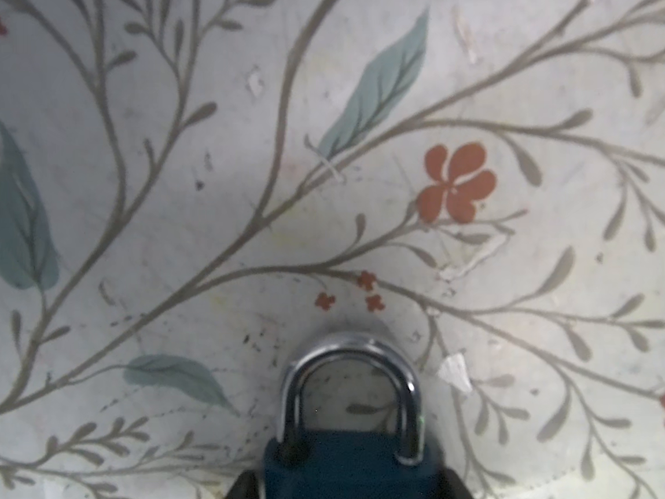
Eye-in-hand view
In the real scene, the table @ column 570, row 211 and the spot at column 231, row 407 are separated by 0.084 metres, point to point.
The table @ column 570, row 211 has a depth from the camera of 0.077 metres.
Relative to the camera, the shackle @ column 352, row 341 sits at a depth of 0.081 metres.
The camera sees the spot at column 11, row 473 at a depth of 0.100 metres.
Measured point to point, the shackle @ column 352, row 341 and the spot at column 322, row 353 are 0.007 metres apart.
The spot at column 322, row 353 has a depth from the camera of 0.082 metres.
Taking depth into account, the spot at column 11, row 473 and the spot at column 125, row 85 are 0.097 metres apart.
